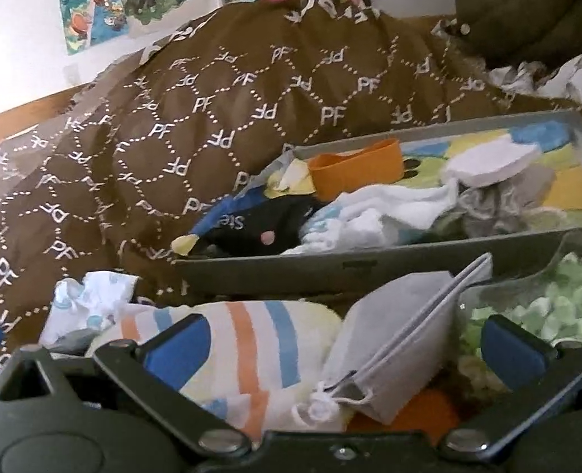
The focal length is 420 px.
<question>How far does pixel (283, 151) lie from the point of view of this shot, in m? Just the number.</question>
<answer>0.555</answer>
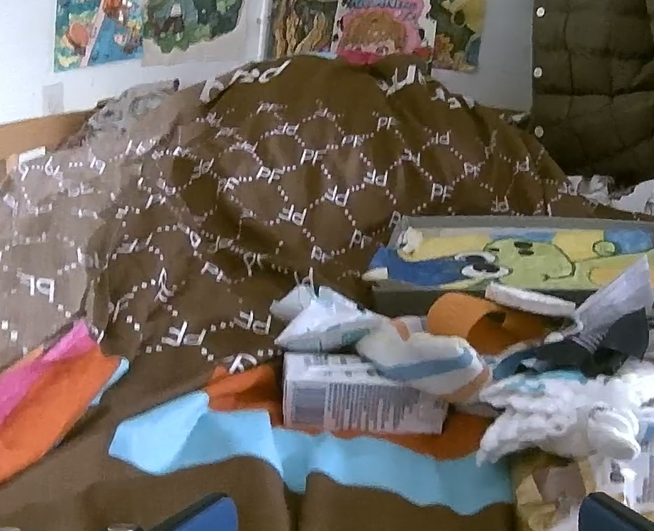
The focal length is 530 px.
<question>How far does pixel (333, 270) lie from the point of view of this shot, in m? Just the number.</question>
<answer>0.595</answer>
